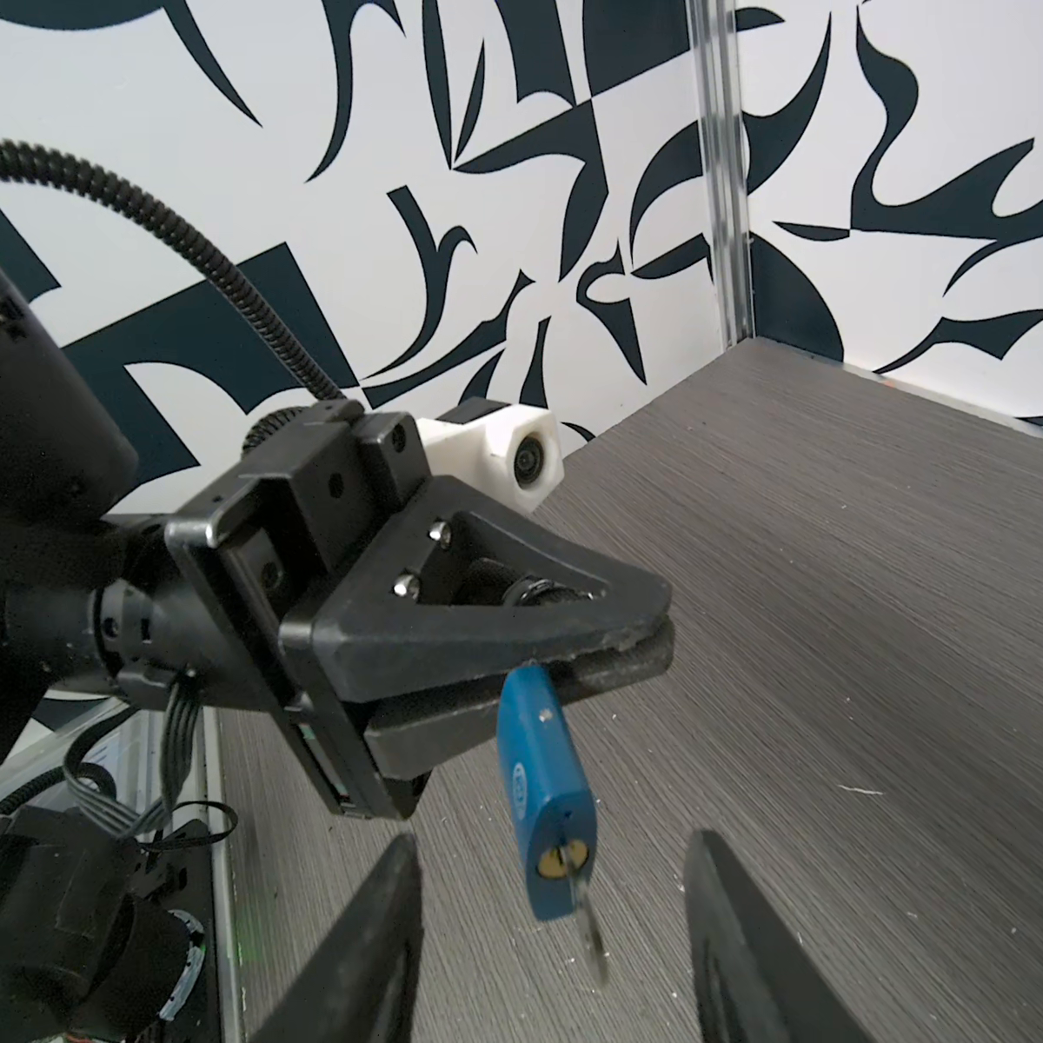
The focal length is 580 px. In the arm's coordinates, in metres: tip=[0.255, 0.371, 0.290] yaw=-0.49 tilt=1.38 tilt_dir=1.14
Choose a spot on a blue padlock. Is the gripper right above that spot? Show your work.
Blue padlock: at (551, 801)
Going straight down, the gripper lands: below the picture
Error right in the picture ≈ -0.002 m
Error up in the picture ≈ 0.012 m
Picture right, in the arm's axes = (cos(yaw), sin(yaw)) = (cos(-0.49), sin(-0.49)) = (0.882, -0.471)
Picture up, in the arm's axes = (-sin(yaw), cos(yaw)) = (0.471, 0.882)
Move = error right · picture right + error up · picture up = -0.002 · (0.882, -0.471) + 0.012 · (0.471, 0.882) = (0.004, 0.012) m
Goal = tip + move = (0.255, 0.371) + (0.004, 0.012) = (0.259, 0.383) m
Distance to move = √(0.004² + 0.012²) = 0.013 m
Lined up (within 0.02 m)? 0.013 < 0.02, so yes
